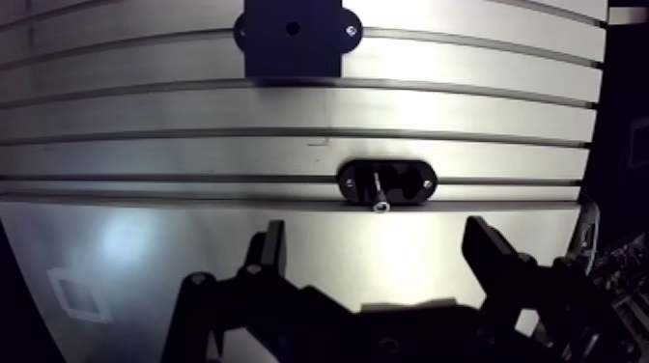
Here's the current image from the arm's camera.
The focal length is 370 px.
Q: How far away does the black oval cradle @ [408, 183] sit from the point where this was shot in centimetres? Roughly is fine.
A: Around 36 cm.
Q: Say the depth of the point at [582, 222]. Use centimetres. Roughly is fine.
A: About 39 cm.
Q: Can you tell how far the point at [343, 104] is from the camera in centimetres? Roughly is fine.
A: 35 cm, roughly.
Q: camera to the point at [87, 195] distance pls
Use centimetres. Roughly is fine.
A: Estimated at 40 cm.
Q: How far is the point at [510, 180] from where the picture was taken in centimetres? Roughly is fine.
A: 38 cm, roughly.
